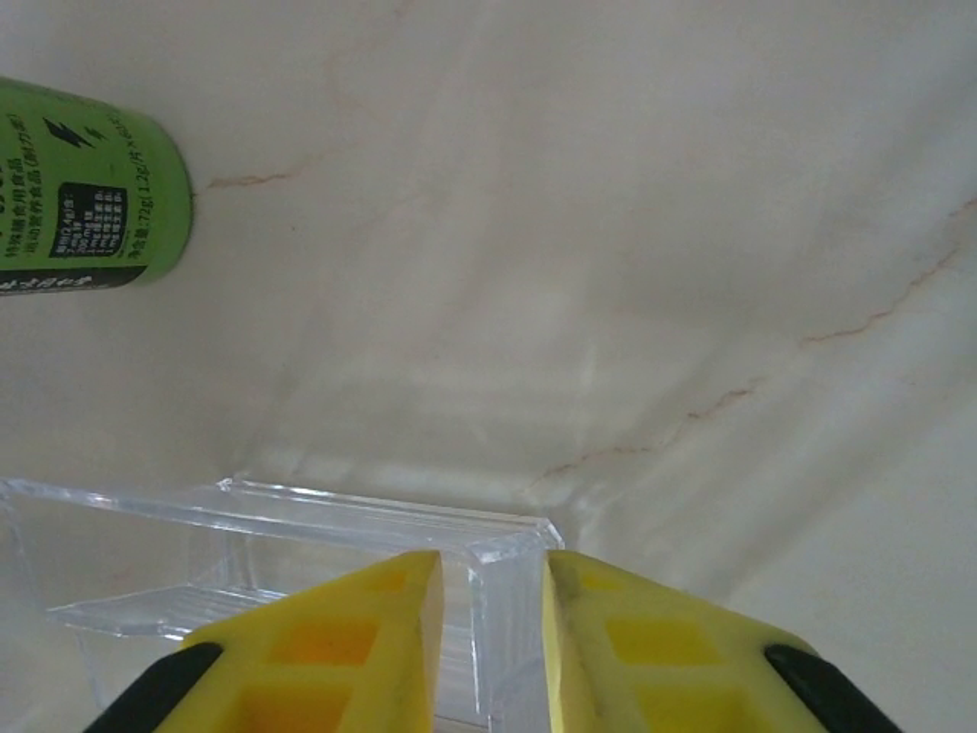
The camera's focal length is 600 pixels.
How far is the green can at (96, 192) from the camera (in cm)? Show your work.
Real span ~ 4.5 cm
Edges: (96, 101), (96, 287)
Apparent span = 287 - 101 = 186 px
Distance from the camera = focal length * real span / apparent span = 600 * 4.5 / 186 = 14.5 cm
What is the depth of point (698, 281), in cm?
12.9
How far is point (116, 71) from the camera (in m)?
0.164
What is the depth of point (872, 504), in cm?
12.7
